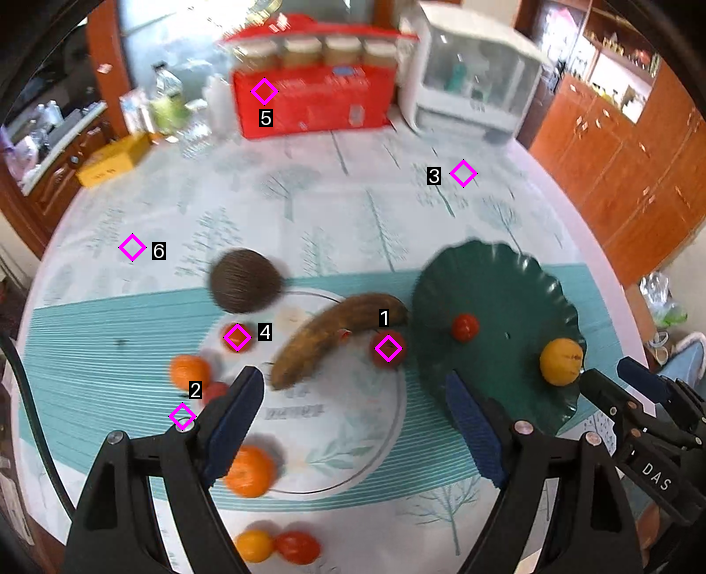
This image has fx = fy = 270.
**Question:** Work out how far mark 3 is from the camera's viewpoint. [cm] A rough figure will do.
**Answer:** about 42 cm

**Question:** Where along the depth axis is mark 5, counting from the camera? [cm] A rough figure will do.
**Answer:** about 33 cm

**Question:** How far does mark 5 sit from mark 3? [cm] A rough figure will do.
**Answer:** about 37 cm

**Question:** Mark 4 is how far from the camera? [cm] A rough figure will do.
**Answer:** about 23 cm

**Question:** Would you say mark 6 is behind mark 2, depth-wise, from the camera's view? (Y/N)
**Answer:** Y

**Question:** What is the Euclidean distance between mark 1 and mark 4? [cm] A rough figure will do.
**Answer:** about 13 cm

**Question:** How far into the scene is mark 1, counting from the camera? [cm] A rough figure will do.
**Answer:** about 23 cm

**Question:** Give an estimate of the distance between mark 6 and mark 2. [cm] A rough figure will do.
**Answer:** about 26 cm

